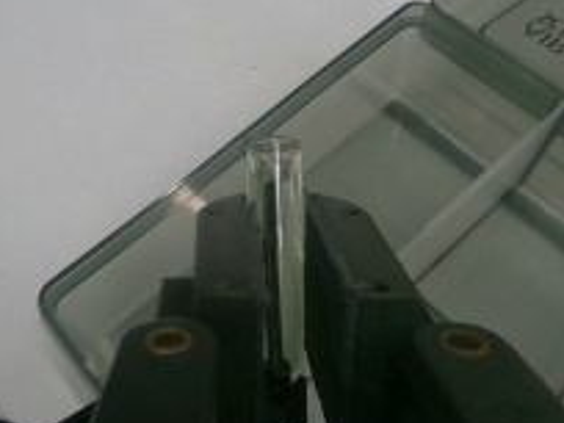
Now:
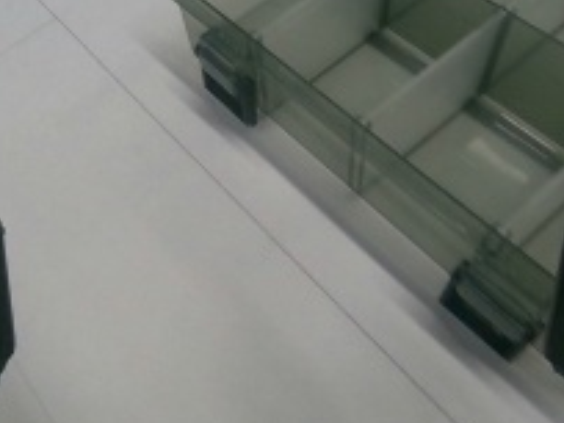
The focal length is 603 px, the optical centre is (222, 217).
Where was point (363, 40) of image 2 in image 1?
hidden
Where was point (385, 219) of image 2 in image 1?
out of view
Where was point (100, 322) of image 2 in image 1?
out of view
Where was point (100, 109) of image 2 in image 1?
out of view
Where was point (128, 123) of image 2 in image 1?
out of view
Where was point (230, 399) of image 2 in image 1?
out of view
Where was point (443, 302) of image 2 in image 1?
out of view
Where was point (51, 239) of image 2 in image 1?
out of view
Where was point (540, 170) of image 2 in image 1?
out of view
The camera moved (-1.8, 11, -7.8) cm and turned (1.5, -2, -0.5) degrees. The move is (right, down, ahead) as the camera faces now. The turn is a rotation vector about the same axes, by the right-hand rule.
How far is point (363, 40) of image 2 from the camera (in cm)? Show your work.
In image 1: hidden, so can't triangulate
Depth by eye ≈ 23.8 cm
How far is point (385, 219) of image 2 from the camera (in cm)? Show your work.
In image 1: out of view, so can't triangulate
Depth by eye ≈ 20.4 cm
